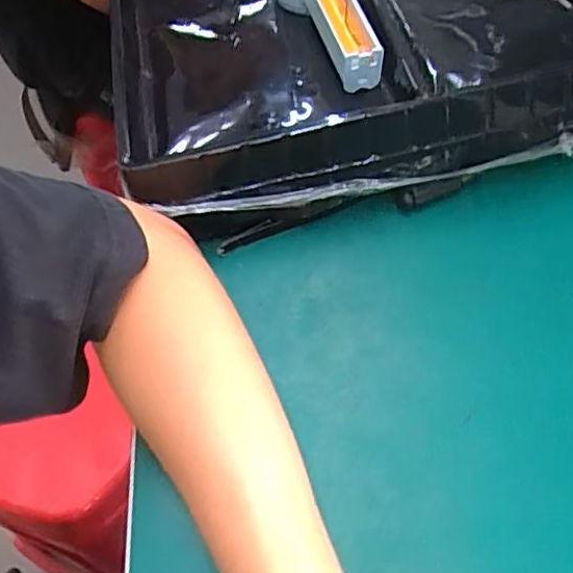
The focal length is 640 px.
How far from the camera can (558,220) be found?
0.400 meters

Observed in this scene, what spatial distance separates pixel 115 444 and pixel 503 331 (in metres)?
0.506

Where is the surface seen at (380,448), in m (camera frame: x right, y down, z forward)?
(0.050, 0.086, 0.341)

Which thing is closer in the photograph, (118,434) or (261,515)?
(261,515)

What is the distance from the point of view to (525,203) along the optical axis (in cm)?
41.1

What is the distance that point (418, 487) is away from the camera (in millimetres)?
325

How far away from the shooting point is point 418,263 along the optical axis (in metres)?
0.402

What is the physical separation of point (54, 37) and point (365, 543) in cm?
78.6

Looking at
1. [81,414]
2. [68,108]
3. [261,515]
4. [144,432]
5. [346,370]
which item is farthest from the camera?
[68,108]

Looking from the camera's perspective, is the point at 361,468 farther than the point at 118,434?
No

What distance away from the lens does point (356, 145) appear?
37.7 centimetres

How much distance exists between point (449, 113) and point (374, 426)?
18.9 cm

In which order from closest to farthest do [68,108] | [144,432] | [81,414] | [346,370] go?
1. [144,432]
2. [346,370]
3. [81,414]
4. [68,108]

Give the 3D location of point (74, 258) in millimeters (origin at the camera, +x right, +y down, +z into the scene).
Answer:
(-95, -13, 293)

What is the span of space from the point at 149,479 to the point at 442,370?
0.169 meters

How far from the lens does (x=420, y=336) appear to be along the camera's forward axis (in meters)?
0.377

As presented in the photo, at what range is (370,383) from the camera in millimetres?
360

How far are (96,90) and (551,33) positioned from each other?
2.116 feet

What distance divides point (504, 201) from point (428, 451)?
6.98 inches

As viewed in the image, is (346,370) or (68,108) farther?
(68,108)

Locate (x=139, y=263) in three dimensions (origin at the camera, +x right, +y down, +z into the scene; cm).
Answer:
(-7.1, -1.1, 31.6)

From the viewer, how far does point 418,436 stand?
0.344m

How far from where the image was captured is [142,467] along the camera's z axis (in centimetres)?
33.0
